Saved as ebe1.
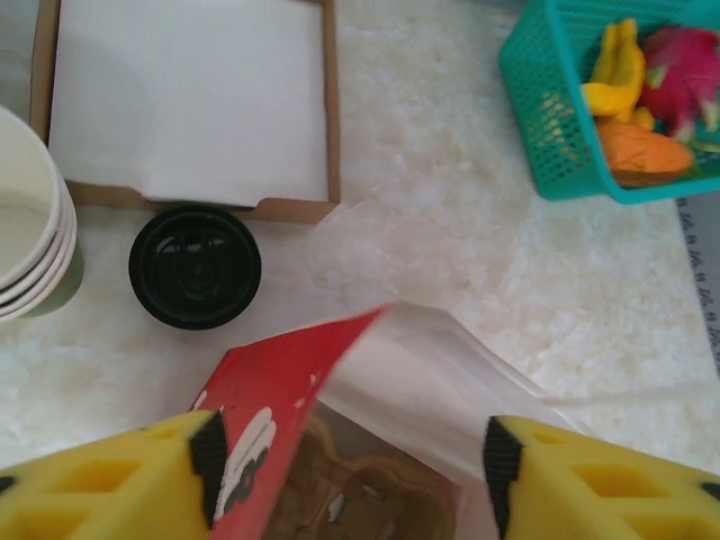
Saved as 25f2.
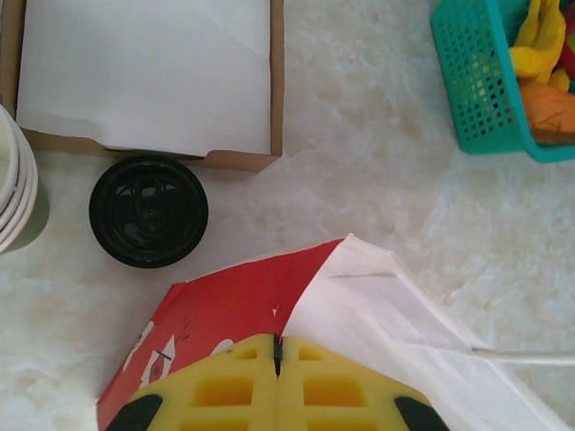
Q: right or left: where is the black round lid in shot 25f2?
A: Left.
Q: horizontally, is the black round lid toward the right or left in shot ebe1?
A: Left.
